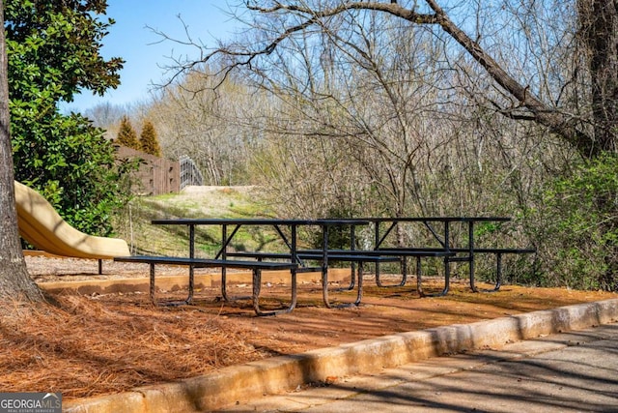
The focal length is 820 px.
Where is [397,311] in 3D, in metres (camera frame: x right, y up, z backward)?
(0.87, -1.03, -8.04)

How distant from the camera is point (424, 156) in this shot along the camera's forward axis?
14.1m

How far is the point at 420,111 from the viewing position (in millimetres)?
13094

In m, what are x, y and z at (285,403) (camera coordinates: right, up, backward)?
(-0.13, -1.12, -4.67)

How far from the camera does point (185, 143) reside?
4272cm

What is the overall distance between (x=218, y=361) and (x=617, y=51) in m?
8.54

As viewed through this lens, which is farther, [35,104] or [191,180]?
[191,180]

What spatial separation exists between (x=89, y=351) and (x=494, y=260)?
8.83 m

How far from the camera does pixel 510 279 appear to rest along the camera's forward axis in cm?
1243

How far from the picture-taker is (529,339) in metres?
7.29

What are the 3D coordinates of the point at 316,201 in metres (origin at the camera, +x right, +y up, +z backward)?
(0.14, 0.09, -15.84)

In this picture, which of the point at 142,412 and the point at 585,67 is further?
the point at 585,67

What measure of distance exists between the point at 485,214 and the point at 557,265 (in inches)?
73.9

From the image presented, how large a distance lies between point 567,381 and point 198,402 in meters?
2.47

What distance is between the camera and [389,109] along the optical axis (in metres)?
14.0

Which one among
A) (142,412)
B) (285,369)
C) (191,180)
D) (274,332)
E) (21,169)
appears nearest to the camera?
(142,412)

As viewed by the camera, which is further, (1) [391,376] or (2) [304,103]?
(2) [304,103]

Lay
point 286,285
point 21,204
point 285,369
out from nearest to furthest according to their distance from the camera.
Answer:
point 285,369
point 21,204
point 286,285

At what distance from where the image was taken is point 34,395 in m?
4.16

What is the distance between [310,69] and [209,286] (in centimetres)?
518

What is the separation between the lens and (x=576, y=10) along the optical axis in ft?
38.0

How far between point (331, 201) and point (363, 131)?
2.30 meters

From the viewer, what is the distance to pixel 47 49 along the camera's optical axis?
1381 centimetres
